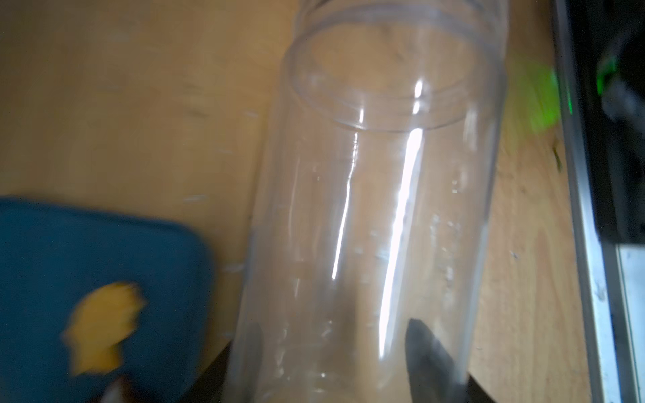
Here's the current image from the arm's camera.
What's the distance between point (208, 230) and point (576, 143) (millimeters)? 263 mm
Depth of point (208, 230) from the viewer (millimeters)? 165 mm
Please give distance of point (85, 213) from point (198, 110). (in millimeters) 113 mm
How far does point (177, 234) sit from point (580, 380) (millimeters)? 271 mm
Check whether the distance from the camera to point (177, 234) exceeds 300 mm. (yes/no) no
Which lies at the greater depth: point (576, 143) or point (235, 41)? point (235, 41)
